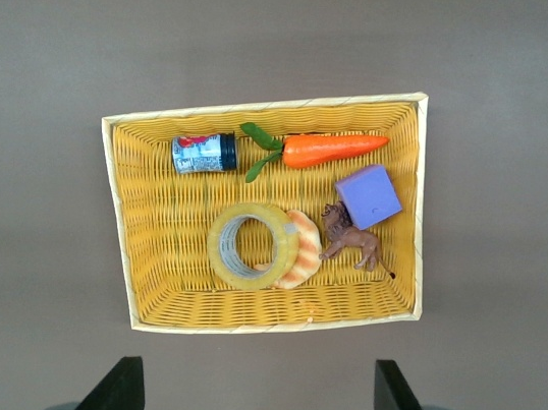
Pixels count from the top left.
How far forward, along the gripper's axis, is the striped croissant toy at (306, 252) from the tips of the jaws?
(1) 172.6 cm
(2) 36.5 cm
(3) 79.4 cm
(2) 36.5 cm
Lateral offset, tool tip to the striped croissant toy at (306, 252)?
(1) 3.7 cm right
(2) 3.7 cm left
(1) 3.7 cm right
